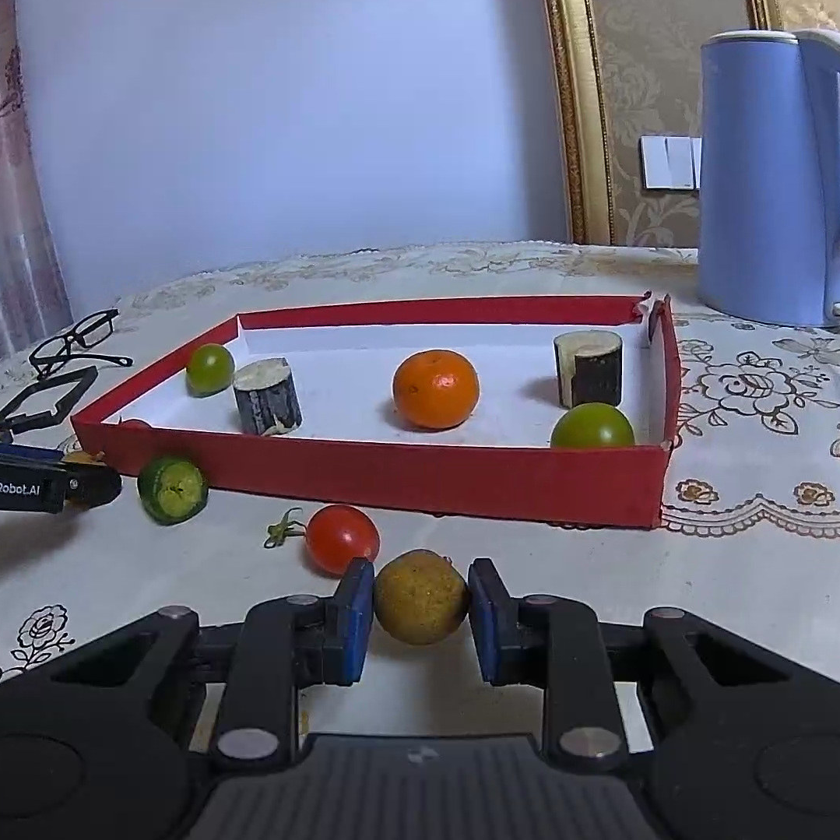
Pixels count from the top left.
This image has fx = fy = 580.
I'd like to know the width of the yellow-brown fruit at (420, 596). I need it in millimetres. 21mm
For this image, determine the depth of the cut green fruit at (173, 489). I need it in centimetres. 25.1cm
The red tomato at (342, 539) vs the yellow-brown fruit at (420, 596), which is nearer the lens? The yellow-brown fruit
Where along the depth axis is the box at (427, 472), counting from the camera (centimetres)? 22.0cm
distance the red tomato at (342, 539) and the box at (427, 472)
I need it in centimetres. 4.2cm
